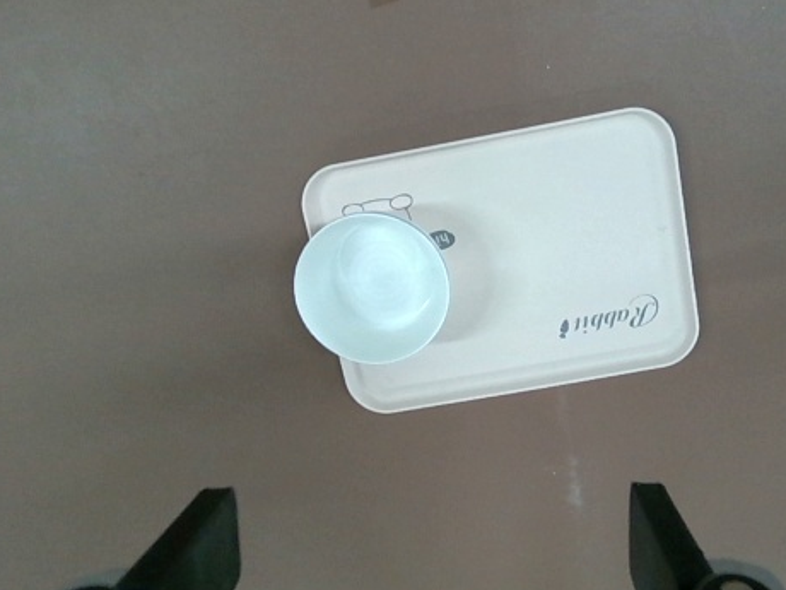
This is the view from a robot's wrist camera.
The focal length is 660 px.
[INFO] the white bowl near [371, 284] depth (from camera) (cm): 54.8
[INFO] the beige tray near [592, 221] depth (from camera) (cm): 54.6
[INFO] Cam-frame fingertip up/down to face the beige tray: up
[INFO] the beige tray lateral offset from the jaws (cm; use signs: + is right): +10.3
